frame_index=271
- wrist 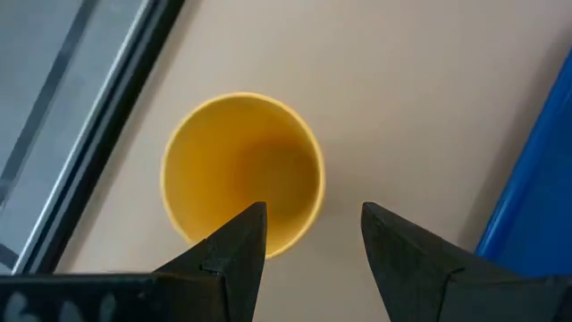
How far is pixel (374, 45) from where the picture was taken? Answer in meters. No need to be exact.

0.24

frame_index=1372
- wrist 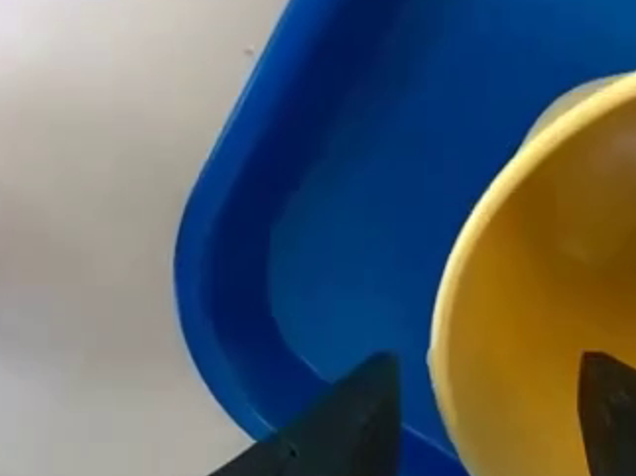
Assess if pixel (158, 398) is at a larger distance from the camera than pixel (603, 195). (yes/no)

yes

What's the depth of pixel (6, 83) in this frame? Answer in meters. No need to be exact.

0.23

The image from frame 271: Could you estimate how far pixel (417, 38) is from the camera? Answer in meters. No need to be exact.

0.23

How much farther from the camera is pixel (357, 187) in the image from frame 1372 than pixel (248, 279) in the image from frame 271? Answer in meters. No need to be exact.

0.13

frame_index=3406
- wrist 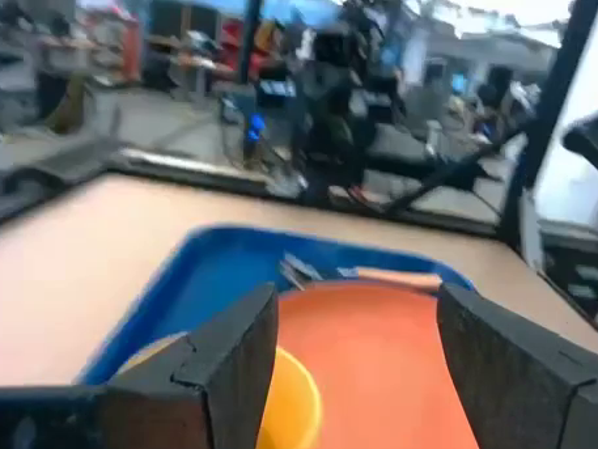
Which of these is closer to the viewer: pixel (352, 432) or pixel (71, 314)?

pixel (352, 432)

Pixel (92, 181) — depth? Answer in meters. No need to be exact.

0.76

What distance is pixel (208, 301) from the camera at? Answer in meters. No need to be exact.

0.46

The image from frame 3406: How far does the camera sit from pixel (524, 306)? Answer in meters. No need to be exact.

0.56

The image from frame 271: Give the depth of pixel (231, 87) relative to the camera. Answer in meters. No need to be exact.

0.25

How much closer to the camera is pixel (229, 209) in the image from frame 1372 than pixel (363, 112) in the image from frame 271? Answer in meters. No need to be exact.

0.03

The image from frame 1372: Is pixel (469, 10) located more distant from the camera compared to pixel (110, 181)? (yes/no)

no

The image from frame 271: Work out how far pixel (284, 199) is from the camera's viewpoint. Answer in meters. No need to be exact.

0.23

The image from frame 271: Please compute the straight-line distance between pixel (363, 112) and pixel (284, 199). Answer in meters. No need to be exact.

0.09

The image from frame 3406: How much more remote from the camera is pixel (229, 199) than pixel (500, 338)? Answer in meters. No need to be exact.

0.71

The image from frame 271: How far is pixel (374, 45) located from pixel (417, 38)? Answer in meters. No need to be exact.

0.03

